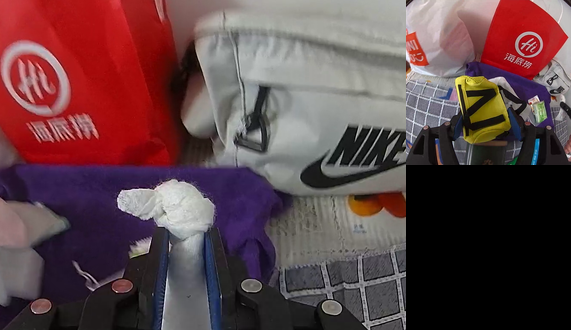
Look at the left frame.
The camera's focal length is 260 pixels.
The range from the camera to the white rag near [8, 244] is 0.183 m.
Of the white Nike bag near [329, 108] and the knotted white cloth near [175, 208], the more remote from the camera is the white Nike bag.
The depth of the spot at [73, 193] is 0.295 m.
